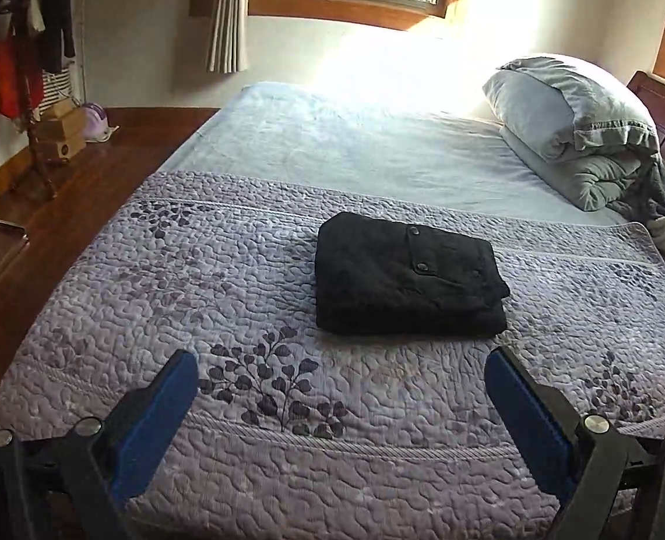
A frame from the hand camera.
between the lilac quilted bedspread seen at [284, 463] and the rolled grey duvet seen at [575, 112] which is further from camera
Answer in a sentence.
It would be the rolled grey duvet.
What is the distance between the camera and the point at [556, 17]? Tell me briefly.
Looks like 1.565 m.
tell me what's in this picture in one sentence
a folded black garment lies on a quilted bed in a sunlit room, with two gripper jaws showing at the lower edges.
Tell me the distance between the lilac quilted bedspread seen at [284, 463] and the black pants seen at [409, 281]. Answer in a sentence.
That's roughly 0.358 m.
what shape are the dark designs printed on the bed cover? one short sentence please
they're shaped like branching stems with rounded leaves.
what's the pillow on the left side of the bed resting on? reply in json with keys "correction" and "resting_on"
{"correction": "the pillow is on the right side of the bed, not the left", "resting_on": "folded bedding"}
